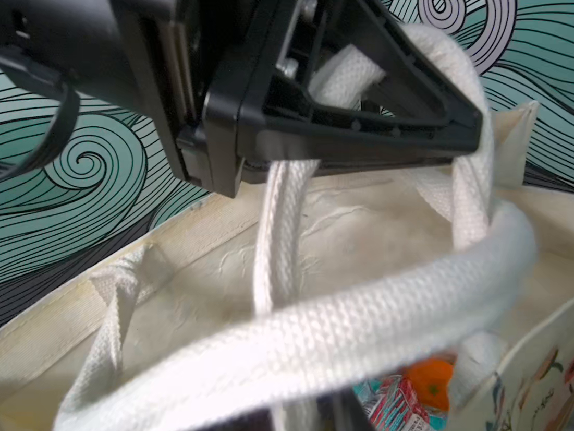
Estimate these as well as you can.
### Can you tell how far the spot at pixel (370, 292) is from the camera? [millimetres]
73 mm

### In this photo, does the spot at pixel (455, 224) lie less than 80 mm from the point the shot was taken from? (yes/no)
no

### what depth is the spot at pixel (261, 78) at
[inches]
3.4 in

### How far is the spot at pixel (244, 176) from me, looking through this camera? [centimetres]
12.0 cm

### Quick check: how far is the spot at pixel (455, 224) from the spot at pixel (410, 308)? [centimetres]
5.8 cm

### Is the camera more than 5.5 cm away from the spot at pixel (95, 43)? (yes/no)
yes

